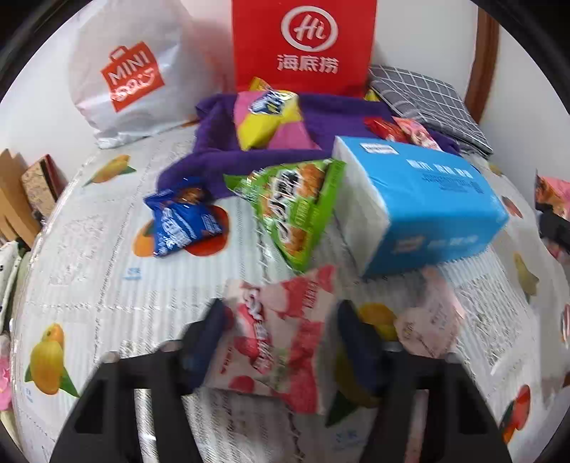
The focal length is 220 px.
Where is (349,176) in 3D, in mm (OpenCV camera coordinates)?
(44, -46, 133)

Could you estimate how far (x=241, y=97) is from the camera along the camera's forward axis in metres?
0.196

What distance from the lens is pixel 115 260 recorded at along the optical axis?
139 mm

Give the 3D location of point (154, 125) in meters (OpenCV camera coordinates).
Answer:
(-0.203, -0.194, 0.267)

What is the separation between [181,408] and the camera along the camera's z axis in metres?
0.046

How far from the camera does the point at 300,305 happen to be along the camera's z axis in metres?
0.108

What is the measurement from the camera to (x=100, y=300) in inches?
4.64

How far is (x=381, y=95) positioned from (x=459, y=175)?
273 millimetres

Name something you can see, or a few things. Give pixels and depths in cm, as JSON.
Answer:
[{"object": "green snack bag", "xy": [296, 210], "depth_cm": 12.3}, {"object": "blue tissue pack", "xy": [420, 210], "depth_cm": 10.0}, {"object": "blue packet", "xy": [182, 224], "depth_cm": 14.2}, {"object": "pale pink packet", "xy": [428, 321], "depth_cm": 9.8}, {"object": "red-and-white strawberry snack pack", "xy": [276, 331], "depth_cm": 10.4}, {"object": "yellow-pink bag", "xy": [271, 119], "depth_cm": 17.0}]

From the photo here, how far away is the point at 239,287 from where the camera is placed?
12.0 cm

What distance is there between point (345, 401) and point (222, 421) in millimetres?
65

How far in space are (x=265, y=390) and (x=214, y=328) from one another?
1.62 inches

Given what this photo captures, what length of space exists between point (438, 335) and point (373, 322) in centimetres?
4.3

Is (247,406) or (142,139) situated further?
(142,139)

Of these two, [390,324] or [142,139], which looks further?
[142,139]

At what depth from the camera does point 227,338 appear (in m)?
0.104

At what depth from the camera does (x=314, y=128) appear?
0.265 metres

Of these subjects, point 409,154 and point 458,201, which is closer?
point 458,201
